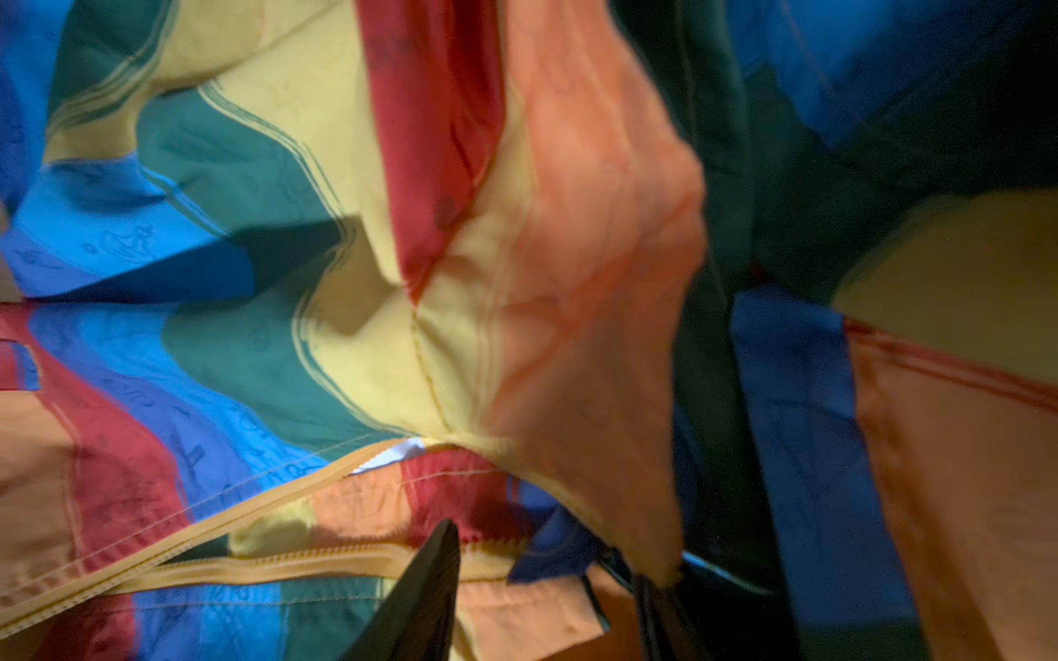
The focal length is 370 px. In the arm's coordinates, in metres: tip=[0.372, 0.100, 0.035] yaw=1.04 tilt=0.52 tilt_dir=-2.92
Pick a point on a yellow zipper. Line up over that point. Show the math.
Yellow zipper: pixel (149, 561)
Where the gripper would land: (545, 517)
Offset right in the picture ~ -0.196 m
Offset up in the picture ~ -0.059 m
Picture right, in the arm's axes = (cos(yaw), sin(yaw)) = (cos(1.04), sin(1.04)) = (0.506, 0.862)
Picture up, in the arm's axes = (-sin(yaw), cos(yaw)) = (-0.862, 0.506)
Move = offset right * picture right + offset up * picture up = -0.196 * (0.506, 0.862) + (-0.059) * (-0.862, 0.506) = (-0.048, -0.199) m
Target = tip + move = (0.372, 0.100) + (-0.048, -0.199) = (0.324, -0.099) m
Length of the move = sqrt((-0.048)**2 + (-0.199)**2) = 0.205 m
Lined up to begin with (within 0.02 m)? 0.205 >= 0.02, so no
